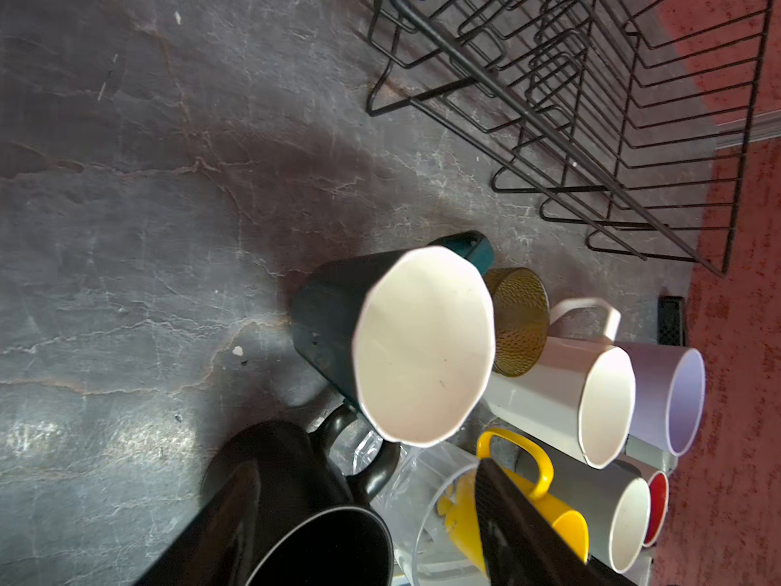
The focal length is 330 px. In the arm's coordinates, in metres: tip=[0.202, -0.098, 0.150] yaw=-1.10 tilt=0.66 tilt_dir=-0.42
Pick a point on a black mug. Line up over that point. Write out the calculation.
Black mug: pixel (287, 526)
Spot straight below the gripper: (250, 361)
Offset right in the image ≈ -0.005 m, ignoring height (the point only appears right of the landing spot because of the viewpoint)
Offset up in the image ≈ -0.046 m
Image right, in the arm's axes = (cos(yaw), sin(yaw)) = (cos(-1.10), sin(-1.10)) = (0.454, -0.891)
Image up, in the arm's axes = (-sin(yaw), cos(yaw)) = (0.891, 0.454)
Move = offset right × image right + offset up × image up = -0.005 × (0.454, -0.891) + (-0.046) × (0.891, 0.454) = (-0.043, -0.016) m
New position = tip + move = (0.202, -0.098) + (-0.043, -0.016) = (0.159, -0.114) m
Length of the move = √((-0.043)² + (-0.016)²) = 0.046 m
Lined up to begin with (within 0.02 m)? 0.046 ≥ 0.02, so no
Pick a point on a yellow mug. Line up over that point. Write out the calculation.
Yellow mug: pixel (460, 513)
Spot straight below the gripper: (250, 361)
Offset right in the image ≈ 0.143 m
Offset up in the image ≈ -0.122 m
Image right, in the arm's axes = (cos(yaw), sin(yaw)) = (cos(-1.10), sin(-1.10)) = (0.454, -0.891)
Image up, in the arm's axes = (-sin(yaw), cos(yaw)) = (0.891, 0.454)
Move = offset right × image right + offset up × image up = 0.143 × (0.454, -0.891) + (-0.122) × (0.891, 0.454) = (-0.044, -0.183) m
New position = tip + move = (0.202, -0.098) + (-0.044, -0.183) = (0.158, -0.281) m
Length of the move = √((-0.044)² + (-0.183)²) = 0.188 m
Lined up to begin with (within 0.02 m)? 0.188 ≥ 0.02, so no
